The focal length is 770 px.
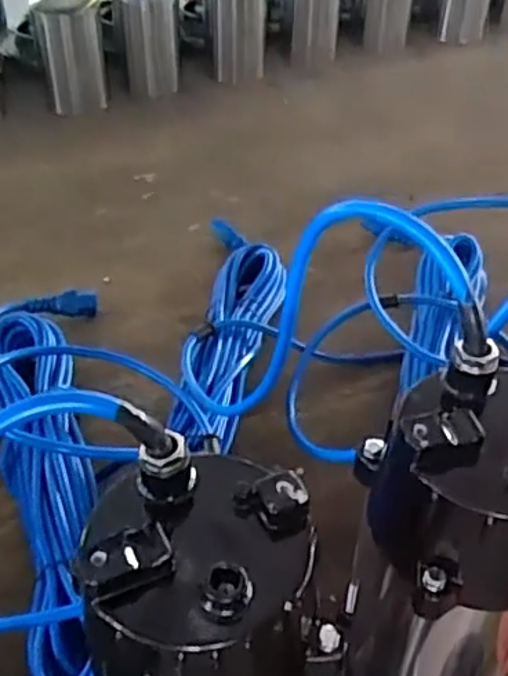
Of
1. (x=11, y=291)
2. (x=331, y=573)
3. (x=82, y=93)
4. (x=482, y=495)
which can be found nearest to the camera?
(x=482, y=495)

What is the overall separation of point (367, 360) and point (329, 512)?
16.9cm

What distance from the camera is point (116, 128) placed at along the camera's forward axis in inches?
42.47

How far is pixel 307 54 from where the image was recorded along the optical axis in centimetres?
121.0

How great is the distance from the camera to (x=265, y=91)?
1135 millimetres

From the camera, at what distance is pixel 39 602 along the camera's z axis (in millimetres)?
467

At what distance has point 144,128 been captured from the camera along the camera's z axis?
1.080 m

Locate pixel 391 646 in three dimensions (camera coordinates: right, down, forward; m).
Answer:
(0.083, 0.186, 0.456)

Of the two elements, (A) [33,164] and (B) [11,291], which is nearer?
(B) [11,291]

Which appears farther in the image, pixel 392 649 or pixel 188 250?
pixel 188 250

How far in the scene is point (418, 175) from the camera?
98.6 centimetres

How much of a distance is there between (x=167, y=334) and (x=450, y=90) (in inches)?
25.22

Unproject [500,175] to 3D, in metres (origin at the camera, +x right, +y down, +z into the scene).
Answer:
(0.311, -0.204, 0.989)

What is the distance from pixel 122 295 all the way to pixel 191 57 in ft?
2.090

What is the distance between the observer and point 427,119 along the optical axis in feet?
3.498

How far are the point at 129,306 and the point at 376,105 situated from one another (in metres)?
0.553

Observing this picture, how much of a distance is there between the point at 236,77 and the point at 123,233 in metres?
0.406

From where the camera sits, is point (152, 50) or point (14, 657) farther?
point (152, 50)

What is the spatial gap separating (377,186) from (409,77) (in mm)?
299

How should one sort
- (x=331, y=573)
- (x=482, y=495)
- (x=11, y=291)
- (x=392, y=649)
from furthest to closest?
(x=11, y=291) → (x=331, y=573) → (x=392, y=649) → (x=482, y=495)

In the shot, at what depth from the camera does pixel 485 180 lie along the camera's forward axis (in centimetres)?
98.8

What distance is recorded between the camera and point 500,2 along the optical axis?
1398 millimetres

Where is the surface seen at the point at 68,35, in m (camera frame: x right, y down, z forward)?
(-0.242, -0.395, 1.020)
